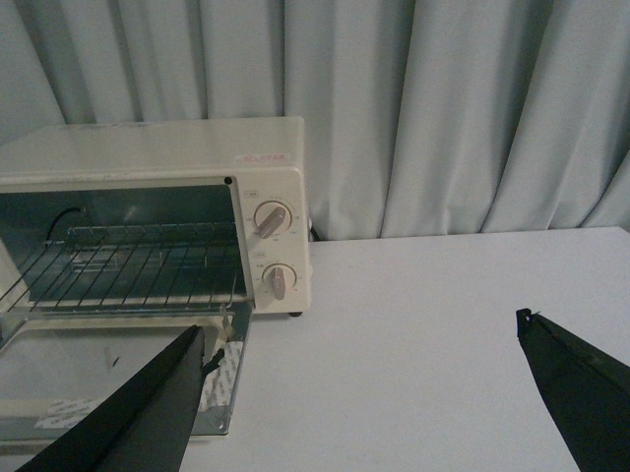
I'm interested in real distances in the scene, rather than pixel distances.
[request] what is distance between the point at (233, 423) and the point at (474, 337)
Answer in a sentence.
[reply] The vector from the point at (233, 423) to the point at (474, 337) has a length of 0.282 m.
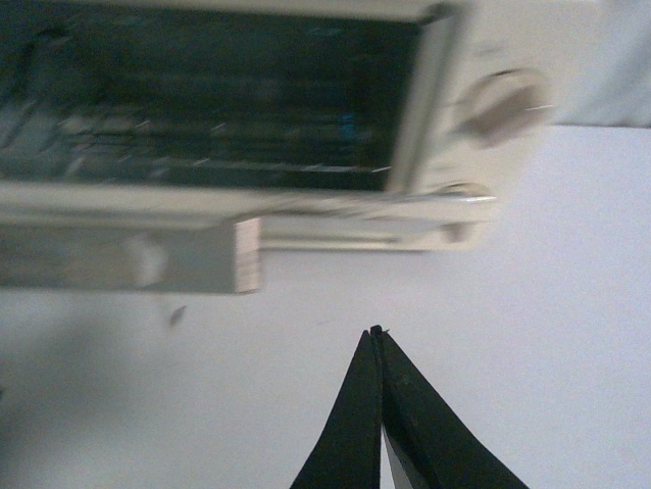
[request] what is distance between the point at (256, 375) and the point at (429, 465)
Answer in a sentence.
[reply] The vector from the point at (256, 375) to the point at (429, 465) has a length of 0.210 m.
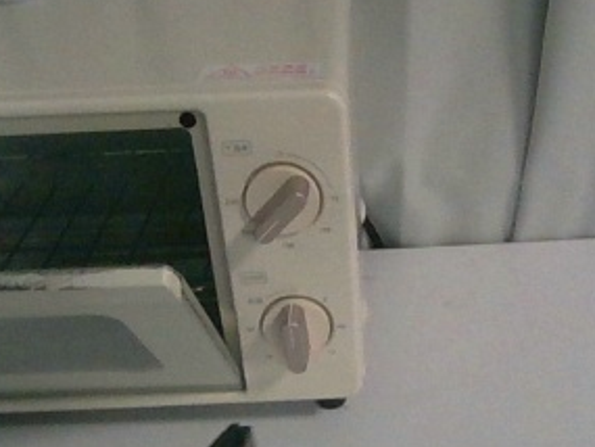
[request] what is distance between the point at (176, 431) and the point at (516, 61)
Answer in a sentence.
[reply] The vector from the point at (176, 431) to the point at (516, 61) has a length of 0.320 m.
